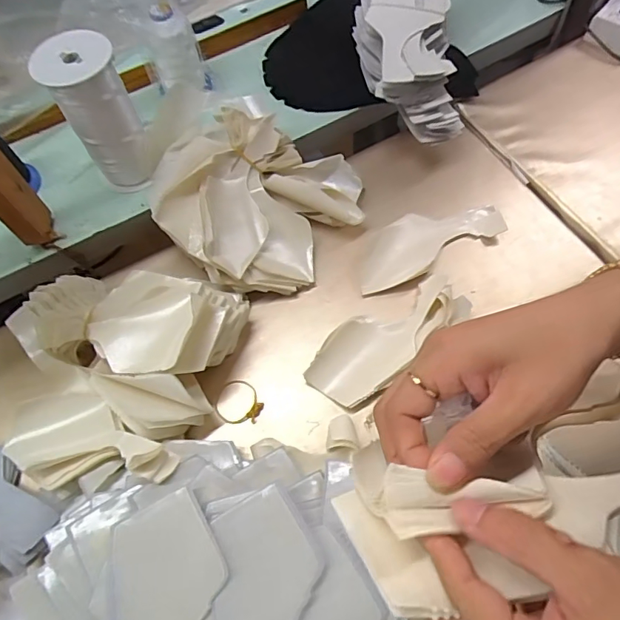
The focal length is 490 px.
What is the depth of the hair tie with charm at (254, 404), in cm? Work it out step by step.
Edge pixels: (213, 405), (264, 405)
Actual size ~ 5.2 cm
Apparent size = 264 - 213 = 51 px
Depth = focal length * actual size / apparent size = 490 * 5.2 / 51 = 50.0 cm
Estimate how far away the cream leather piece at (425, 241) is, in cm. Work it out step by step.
Edge pixels: (360, 285), (500, 212)
Actual size ~ 18.3 cm
Apparent size = sqrt((500 - 360)**2 + (285 - 212)**2) = 158 px
Depth = focal length * actual size / apparent size = 490 * 18.3 / 158 = 56.8 cm
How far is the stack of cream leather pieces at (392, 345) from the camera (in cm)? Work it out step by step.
Edge pixels: (313, 388), (446, 278)
Actual size ~ 18.2 cm
Apparent size = sqrt((446 - 313)**2 + (388 - 278)**2) = 173 px
Depth = focal length * actual size / apparent size = 490 * 18.2 / 173 = 51.5 cm
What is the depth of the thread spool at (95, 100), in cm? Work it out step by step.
Edge pixels: (43, 41), (147, 182)
Actual size ~ 19.5 cm
Apparent size = sqrt((147 - 43)**2 + (182 - 41)**2) = 175 px
Depth = focal length * actual size / apparent size = 490 * 19.5 / 175 = 54.6 cm
